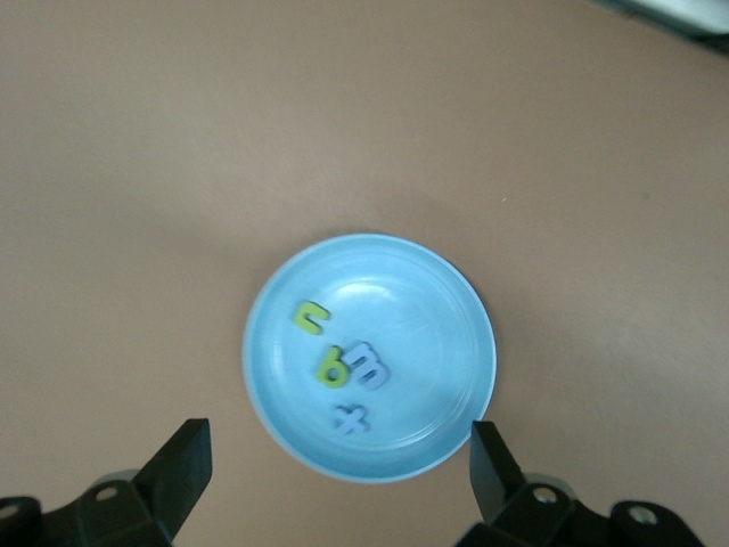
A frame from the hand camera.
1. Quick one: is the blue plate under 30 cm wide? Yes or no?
Yes
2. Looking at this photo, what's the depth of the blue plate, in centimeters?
36.4 cm.
